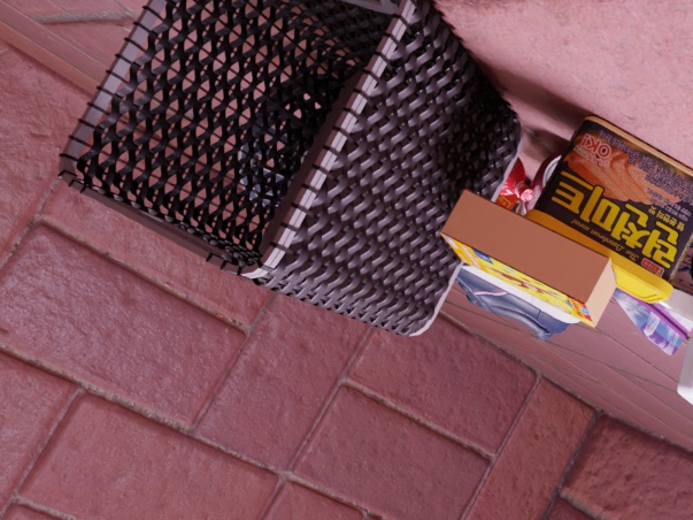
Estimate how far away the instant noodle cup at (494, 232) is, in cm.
117.4
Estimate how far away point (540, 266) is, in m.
0.817
